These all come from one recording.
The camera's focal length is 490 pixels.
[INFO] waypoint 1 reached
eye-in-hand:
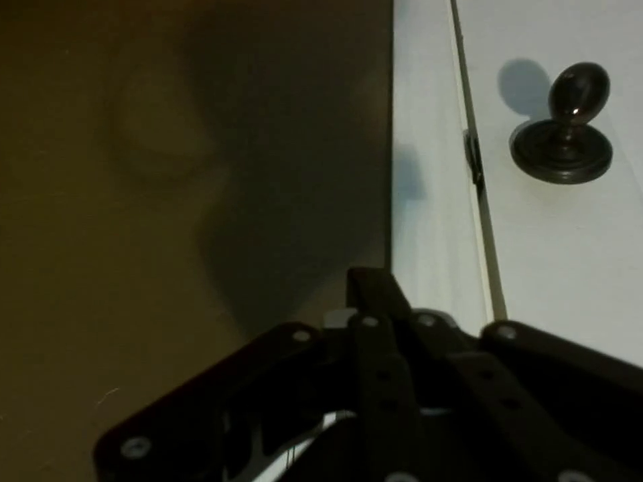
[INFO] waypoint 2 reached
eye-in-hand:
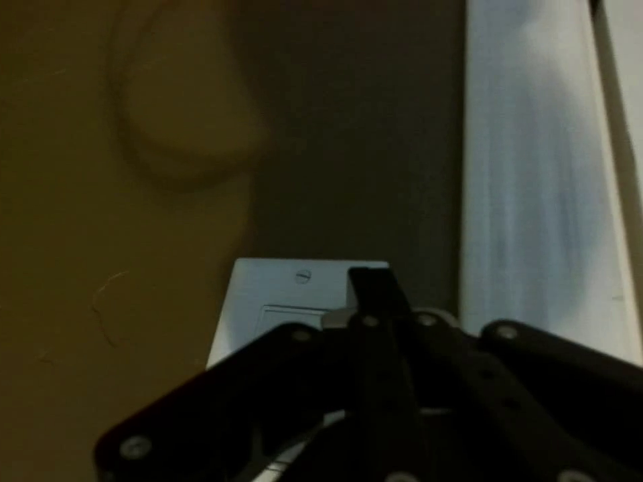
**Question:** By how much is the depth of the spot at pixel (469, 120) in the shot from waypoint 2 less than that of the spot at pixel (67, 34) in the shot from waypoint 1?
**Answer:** 14.9 inches.

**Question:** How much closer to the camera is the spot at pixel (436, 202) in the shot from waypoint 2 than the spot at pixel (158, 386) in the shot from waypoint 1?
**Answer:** 2.8 inches.

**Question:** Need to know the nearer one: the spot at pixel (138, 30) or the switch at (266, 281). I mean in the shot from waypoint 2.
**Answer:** The switch at (266, 281).

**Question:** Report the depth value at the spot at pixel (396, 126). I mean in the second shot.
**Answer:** 10.1 inches.

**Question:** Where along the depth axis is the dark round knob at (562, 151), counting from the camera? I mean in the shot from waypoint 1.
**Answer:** 14.6 inches.

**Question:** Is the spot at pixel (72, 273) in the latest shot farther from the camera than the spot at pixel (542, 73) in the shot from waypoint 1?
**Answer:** No.

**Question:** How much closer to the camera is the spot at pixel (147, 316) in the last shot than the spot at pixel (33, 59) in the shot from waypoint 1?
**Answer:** 14.3 inches.

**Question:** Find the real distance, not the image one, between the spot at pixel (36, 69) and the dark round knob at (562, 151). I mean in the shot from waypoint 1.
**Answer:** 23.0 inches.

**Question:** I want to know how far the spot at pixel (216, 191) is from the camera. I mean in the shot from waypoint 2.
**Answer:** 10.5 inches.

